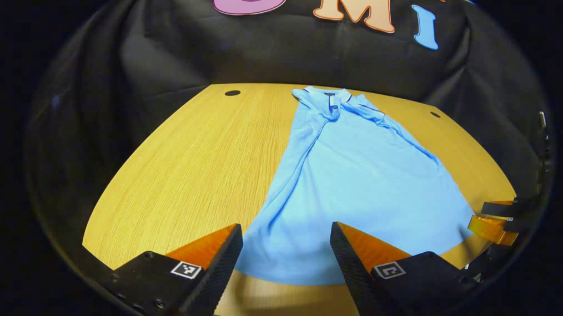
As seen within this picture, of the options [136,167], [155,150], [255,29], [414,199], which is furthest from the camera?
[255,29]

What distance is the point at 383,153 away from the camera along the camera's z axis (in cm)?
30.6

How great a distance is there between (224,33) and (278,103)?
0.389 meters

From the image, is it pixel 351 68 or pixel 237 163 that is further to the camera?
pixel 351 68

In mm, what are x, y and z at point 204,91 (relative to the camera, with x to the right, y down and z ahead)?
(-283, -271, 560)

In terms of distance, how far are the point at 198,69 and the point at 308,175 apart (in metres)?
0.640

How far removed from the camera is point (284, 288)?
137 millimetres

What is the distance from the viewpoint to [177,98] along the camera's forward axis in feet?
2.015

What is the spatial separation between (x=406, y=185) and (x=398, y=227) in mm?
93

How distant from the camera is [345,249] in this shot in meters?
0.106

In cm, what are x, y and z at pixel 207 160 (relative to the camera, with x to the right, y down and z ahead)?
(-12.5, 0.5, 28.5)

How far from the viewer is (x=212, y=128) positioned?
36.3cm

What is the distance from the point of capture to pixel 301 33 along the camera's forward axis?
0.471m

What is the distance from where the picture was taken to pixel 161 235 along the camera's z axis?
168mm

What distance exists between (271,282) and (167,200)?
185 millimetres

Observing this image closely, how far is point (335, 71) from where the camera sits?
22.79 inches

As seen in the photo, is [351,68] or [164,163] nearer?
[164,163]

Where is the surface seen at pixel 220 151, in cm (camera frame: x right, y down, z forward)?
(-11.1, -1.4, 30.7)

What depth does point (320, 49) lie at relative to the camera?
51.5 centimetres

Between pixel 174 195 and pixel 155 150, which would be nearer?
pixel 174 195

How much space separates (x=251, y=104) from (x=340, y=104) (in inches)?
9.84

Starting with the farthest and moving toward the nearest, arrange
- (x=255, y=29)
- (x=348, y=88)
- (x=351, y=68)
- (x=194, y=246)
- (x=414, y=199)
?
(x=348, y=88)
(x=351, y=68)
(x=255, y=29)
(x=414, y=199)
(x=194, y=246)

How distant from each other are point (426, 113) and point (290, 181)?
65.9 centimetres
